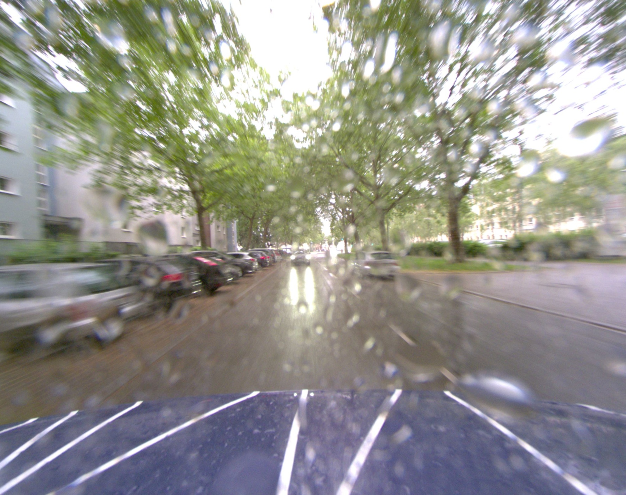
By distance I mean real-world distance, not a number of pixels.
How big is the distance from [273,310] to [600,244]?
1829 centimetres

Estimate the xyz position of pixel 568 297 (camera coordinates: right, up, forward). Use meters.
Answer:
(6.78, -1.34, 7.52)

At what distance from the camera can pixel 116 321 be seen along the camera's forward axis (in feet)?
15.2

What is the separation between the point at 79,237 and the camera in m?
22.1

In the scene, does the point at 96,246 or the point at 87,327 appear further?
the point at 96,246

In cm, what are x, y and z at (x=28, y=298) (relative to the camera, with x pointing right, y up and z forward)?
(-424, -77, 399)

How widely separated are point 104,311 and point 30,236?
1997 cm

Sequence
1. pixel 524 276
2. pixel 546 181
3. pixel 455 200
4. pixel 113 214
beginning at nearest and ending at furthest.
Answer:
pixel 524 276 < pixel 455 200 < pixel 113 214 < pixel 546 181

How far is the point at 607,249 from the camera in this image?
46.2ft

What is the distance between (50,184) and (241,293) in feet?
72.7

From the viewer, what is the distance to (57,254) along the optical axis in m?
15.6

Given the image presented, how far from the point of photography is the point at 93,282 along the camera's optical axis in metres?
4.67

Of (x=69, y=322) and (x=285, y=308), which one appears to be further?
(x=285, y=308)

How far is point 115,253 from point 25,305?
18595 mm

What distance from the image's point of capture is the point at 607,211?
46.0 feet

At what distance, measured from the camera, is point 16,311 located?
3.95m

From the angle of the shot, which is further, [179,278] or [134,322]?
[179,278]

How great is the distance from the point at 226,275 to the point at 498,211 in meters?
45.3

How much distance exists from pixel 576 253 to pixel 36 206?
110 ft

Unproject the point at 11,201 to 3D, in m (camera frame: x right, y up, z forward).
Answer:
(-18.48, 2.78, 16.47)

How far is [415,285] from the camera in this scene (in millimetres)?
11001

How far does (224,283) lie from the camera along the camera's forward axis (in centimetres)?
950

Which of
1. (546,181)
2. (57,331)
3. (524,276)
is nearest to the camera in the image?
(57,331)
